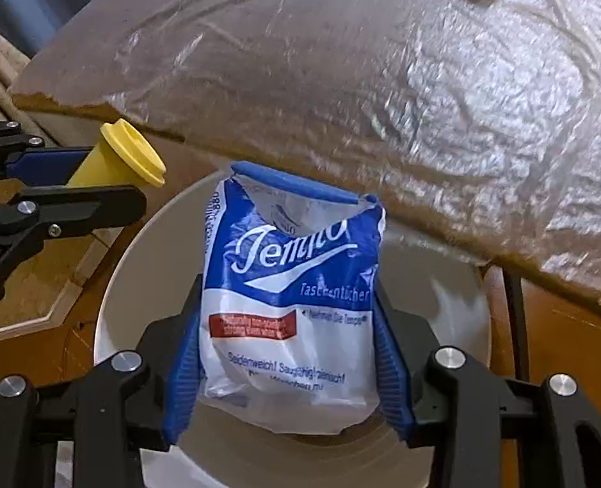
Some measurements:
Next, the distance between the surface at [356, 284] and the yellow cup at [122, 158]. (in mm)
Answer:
110 millimeters.
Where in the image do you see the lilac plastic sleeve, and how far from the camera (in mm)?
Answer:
Lilac plastic sleeve not found.
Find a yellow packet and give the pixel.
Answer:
No yellow packet in this image.
